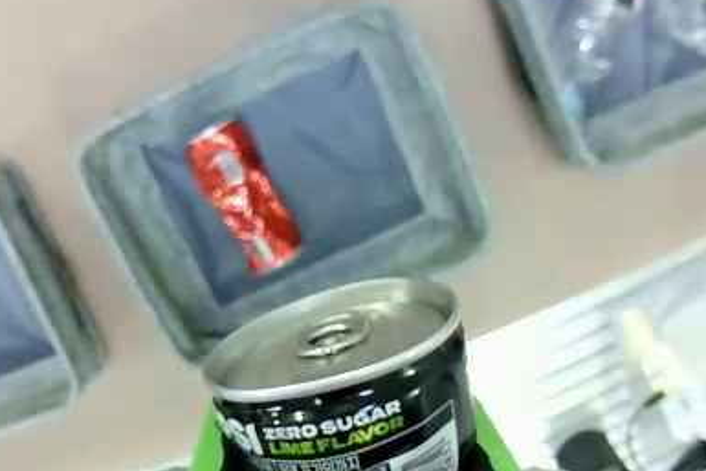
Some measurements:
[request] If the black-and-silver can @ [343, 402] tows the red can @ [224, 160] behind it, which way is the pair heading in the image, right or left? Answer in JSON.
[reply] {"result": "right"}
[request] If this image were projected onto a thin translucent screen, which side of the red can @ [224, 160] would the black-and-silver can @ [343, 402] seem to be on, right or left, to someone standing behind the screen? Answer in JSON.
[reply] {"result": "left"}
